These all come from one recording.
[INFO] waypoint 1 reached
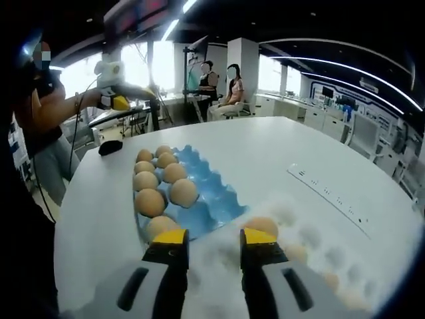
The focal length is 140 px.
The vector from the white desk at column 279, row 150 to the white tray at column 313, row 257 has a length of 13.7 inches.
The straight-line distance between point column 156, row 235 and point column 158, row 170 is 5.3 inches.
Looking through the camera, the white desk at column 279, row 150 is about 15.9 inches away.
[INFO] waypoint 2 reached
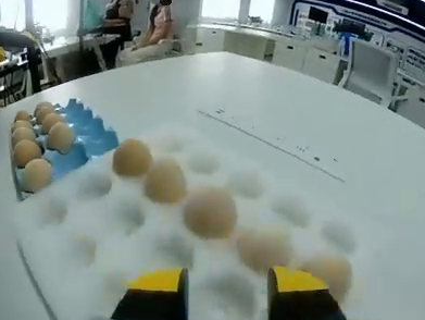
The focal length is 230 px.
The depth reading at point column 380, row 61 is 47.6 inches.
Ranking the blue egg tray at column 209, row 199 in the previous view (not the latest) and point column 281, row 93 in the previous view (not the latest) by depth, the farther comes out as point column 281, row 93 in the previous view (not the latest).
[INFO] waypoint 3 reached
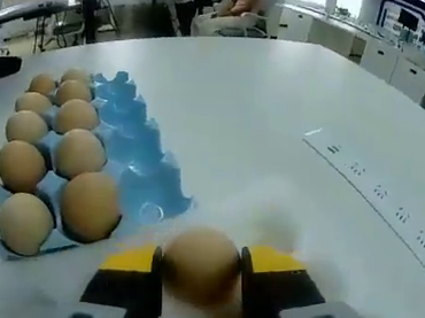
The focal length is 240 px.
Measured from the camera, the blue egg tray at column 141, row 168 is 7.3 inches away.
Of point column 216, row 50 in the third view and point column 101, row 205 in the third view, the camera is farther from point column 216, row 50 in the third view.
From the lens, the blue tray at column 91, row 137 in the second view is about 11.0 inches away.
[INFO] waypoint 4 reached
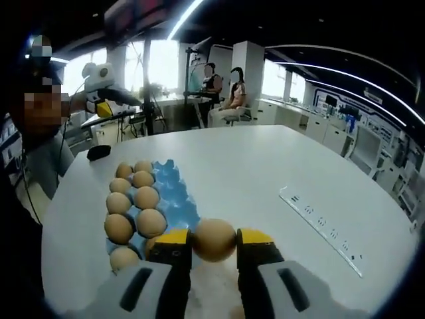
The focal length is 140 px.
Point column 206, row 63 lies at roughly 48.6 inches from the camera.
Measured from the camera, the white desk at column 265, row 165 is 14.8 inches away.
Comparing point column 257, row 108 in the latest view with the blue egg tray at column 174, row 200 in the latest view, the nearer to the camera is the blue egg tray at column 174, row 200 in the latest view.
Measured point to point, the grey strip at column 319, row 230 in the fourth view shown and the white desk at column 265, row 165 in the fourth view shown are 9.1 inches apart.
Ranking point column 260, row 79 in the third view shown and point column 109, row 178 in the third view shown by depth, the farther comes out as point column 260, row 79 in the third view shown.
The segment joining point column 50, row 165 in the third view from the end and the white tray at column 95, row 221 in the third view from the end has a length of 4.1 inches.
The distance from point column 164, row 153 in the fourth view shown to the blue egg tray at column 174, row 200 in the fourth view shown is 8.7 inches.
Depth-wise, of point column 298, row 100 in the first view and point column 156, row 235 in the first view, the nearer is point column 156, row 235 in the first view.
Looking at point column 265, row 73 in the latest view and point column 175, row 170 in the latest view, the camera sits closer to point column 175, row 170 in the latest view.
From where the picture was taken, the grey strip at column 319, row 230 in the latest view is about 7.4 inches away.
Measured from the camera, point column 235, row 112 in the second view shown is 16.8 inches away.
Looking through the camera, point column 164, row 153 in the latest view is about 15.8 inches away.
